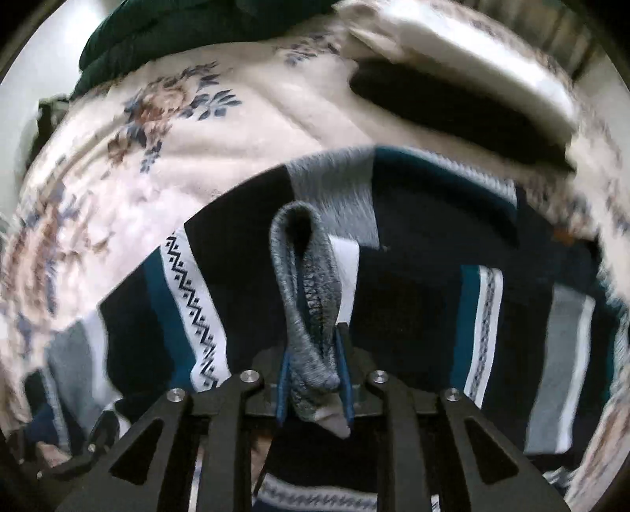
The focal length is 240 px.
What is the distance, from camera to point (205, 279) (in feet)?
0.428

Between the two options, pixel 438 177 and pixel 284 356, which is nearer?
pixel 284 356

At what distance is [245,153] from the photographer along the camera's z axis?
18.2 cm

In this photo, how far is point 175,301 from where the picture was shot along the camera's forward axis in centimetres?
12.8

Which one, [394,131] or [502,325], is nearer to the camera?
[502,325]

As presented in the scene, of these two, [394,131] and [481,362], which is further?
[394,131]

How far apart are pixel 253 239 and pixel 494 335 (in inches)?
6.33

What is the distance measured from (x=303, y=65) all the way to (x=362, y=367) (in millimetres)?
295

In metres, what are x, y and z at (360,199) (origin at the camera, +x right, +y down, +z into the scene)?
(0.031, -0.043, 0.146)

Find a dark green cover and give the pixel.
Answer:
(165,35)

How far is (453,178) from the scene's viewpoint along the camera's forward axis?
0.448ft

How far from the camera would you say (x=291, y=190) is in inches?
5.48

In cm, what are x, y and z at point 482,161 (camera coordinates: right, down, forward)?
(16.1, -10.1, 17.0)

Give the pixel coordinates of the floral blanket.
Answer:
[117,166]

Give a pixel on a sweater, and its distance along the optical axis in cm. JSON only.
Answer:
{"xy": [303, 284], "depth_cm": 11.0}

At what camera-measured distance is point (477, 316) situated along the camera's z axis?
0.121 metres

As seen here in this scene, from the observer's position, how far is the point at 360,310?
12.4 centimetres

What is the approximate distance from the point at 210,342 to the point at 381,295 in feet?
0.325

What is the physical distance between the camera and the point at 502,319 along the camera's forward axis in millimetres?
118

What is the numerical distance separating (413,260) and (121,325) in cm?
19.1
